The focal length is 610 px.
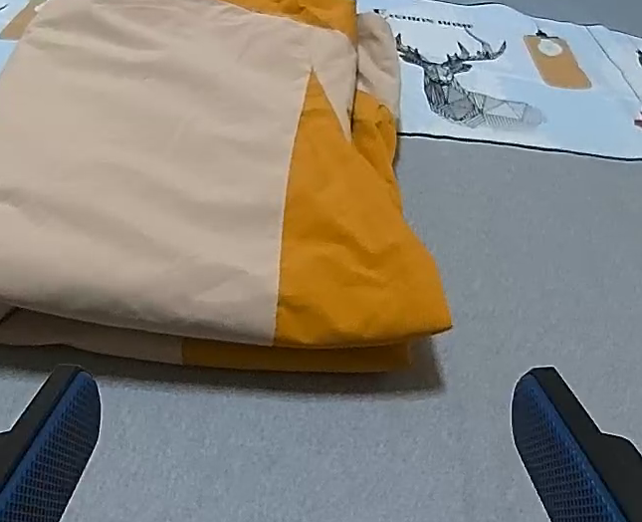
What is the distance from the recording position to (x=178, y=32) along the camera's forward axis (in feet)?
1.420

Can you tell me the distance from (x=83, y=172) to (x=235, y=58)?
15.1 cm

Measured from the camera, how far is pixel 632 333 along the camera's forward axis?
383 mm

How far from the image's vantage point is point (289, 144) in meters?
0.373

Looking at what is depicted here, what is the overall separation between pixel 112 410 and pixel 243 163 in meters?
0.160

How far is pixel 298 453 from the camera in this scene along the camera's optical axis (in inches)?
12.12

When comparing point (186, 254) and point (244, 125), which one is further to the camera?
point (244, 125)

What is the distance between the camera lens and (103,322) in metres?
0.299

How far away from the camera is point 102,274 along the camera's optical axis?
0.294 m

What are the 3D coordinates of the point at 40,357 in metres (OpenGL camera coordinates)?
(-0.161, -0.058, -0.326)

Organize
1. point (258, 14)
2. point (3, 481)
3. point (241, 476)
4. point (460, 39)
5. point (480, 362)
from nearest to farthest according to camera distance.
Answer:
point (3, 481), point (241, 476), point (480, 362), point (258, 14), point (460, 39)

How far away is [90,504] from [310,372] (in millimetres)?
141

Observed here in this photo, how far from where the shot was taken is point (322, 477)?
30.0 cm

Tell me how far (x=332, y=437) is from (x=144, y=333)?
11.5 cm

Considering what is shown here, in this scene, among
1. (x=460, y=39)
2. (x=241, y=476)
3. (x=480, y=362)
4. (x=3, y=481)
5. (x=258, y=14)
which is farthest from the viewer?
(x=460, y=39)

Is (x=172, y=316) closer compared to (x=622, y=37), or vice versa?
(x=172, y=316)

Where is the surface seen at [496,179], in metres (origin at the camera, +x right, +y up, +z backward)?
(0.144, 0.065, -0.486)

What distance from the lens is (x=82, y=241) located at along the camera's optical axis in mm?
303

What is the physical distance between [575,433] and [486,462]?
9.12 inches

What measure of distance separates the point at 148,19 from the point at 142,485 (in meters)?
0.338

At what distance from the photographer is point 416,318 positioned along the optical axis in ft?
1.020

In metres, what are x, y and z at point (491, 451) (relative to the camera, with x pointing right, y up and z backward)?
(0.093, -0.106, -0.318)

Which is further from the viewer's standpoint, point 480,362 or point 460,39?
point 460,39
